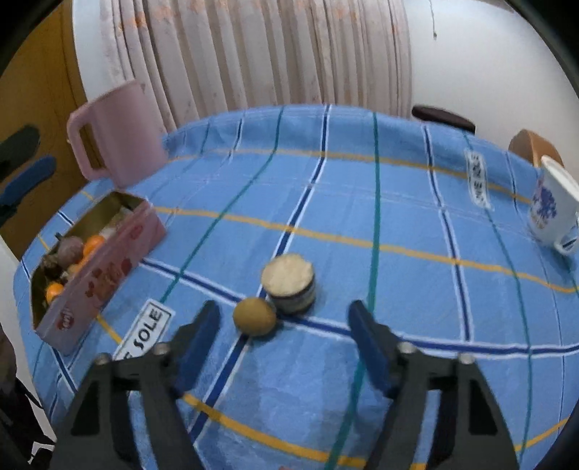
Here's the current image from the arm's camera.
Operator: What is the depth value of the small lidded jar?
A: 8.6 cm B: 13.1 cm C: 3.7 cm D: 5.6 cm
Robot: B: 13.1 cm
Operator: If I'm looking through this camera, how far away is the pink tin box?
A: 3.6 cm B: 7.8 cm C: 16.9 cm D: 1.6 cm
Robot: C: 16.9 cm
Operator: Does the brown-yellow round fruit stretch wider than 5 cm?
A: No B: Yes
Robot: A: No
